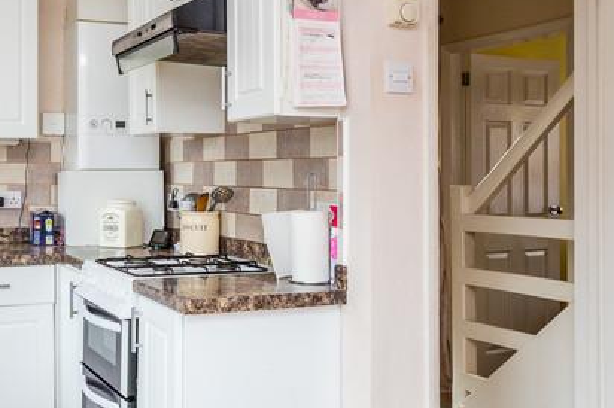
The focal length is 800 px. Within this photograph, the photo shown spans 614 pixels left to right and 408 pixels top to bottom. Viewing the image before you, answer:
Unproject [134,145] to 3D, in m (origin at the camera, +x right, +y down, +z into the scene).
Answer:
(-0.83, -0.28, 3.77)

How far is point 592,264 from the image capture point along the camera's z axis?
9.44ft

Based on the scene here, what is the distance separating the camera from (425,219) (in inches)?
97.6

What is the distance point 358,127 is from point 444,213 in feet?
7.00

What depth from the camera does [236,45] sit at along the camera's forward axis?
2562 millimetres

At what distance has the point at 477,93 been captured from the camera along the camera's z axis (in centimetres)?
472

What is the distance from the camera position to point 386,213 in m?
2.41

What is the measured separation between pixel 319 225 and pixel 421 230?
0.30 meters

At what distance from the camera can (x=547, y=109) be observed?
3480 mm

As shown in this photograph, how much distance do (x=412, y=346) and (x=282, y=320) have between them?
387 millimetres

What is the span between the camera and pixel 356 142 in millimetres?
2400

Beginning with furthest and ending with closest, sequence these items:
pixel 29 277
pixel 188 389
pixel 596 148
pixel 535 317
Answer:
pixel 535 317 > pixel 29 277 > pixel 596 148 > pixel 188 389

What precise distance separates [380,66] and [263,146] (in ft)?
2.97

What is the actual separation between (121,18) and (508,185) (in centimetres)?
214

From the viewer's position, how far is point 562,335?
3182 millimetres

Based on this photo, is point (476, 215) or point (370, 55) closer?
point (370, 55)

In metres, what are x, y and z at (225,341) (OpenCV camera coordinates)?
(-0.24, 0.38, 2.30)

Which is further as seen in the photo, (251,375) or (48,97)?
(48,97)

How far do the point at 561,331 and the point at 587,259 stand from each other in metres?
0.40

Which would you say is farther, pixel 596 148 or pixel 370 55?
pixel 596 148

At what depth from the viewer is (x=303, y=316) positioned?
2444mm

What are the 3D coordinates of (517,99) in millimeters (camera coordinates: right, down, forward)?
(1179, -615, 4817)

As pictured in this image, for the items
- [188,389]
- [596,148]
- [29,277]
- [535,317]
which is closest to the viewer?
[188,389]
